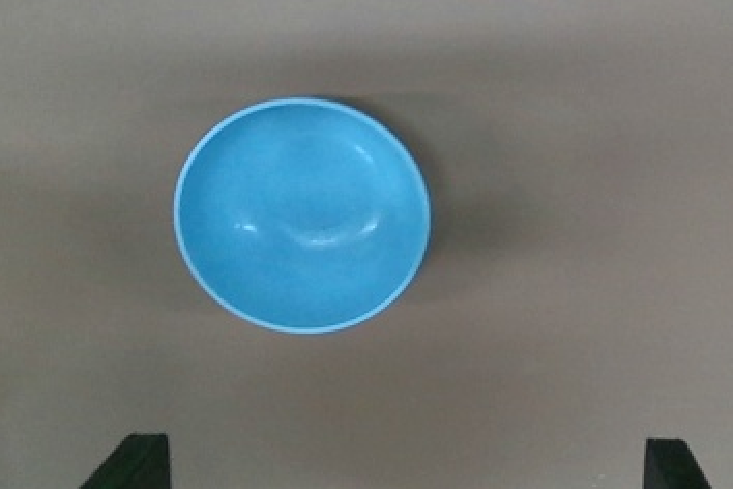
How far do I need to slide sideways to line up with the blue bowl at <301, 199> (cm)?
8.4 to the left

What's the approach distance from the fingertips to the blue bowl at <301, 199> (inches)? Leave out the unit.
12.0

